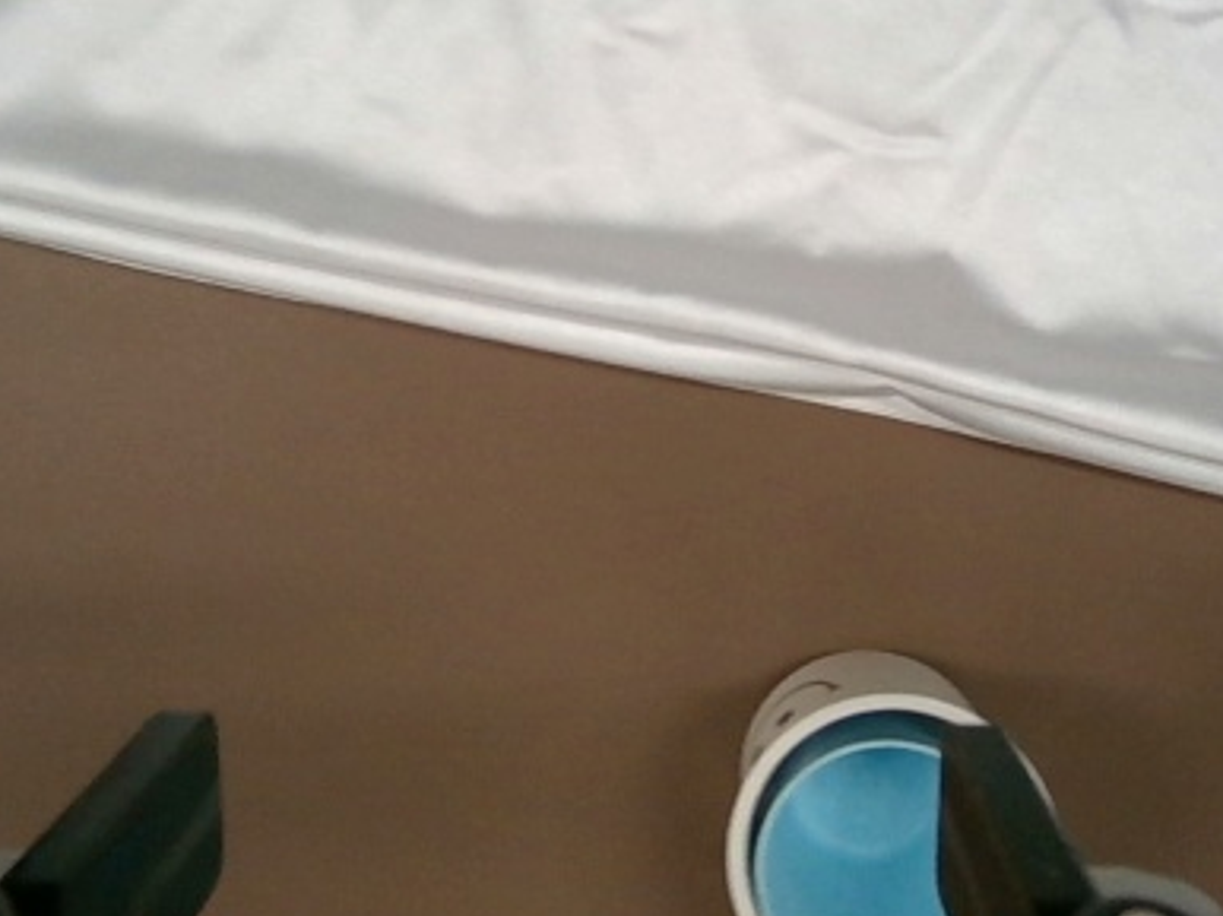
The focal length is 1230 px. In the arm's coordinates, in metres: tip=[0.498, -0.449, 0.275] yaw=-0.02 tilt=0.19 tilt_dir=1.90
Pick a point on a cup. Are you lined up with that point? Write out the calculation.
Cup: at (834, 806)
Where the gripper would land: (685, 554)
Gap right in the picture ≈ 0.046 m
Gap up in the picture ≈ -0.065 m
Picture right, in the arm's axes = (cos(yaw), sin(yaw)) = (cos(-0.02), sin(-0.02)) = (1.000, -0.020)
Picture up, in the arm's axes = (-sin(yaw), cos(yaw)) = (0.020, 1.000)
Move = gap right × picture right + gap up × picture up = 0.046 × (1.000, -0.020) + (-0.065) × (0.020, 1.000) = (0.045, -0.066) m
Goal = tip + move = (0.498, -0.449) + (0.045, -0.066) = (0.543, -0.515) m
Distance to move = √(0.045² + (-0.066)²) = 0.080 m
Lined up (within 0.02 m)? 0.080 ≥ 0.02, so no
